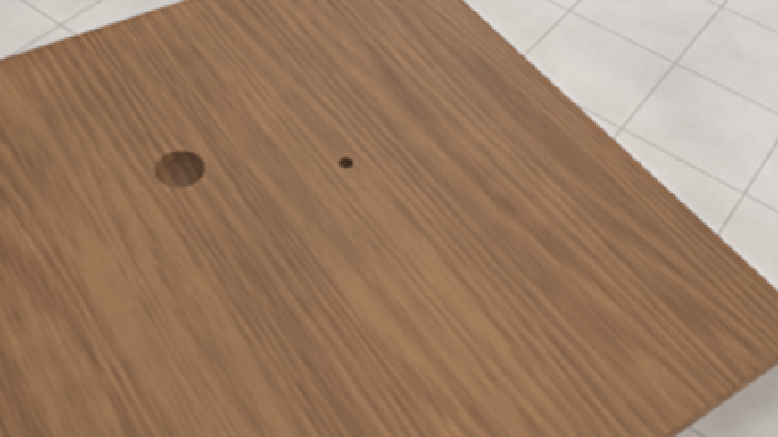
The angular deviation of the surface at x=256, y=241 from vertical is 90°.
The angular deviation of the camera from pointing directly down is 39°.
